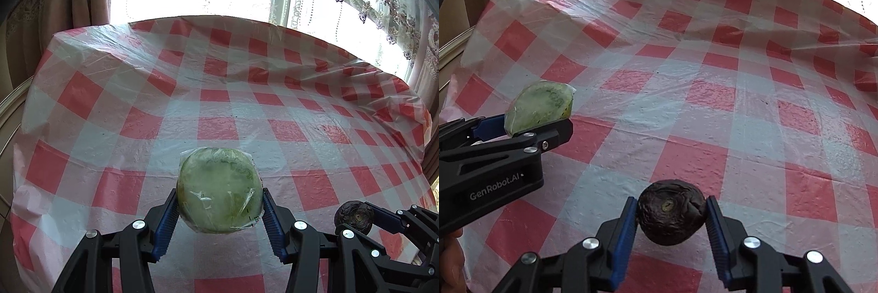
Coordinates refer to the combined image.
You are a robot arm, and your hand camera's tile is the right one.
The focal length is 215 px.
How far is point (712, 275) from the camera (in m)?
0.120
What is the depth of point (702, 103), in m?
0.237
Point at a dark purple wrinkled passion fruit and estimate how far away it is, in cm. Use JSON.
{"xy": [670, 216], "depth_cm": 10.3}
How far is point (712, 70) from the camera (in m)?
0.294
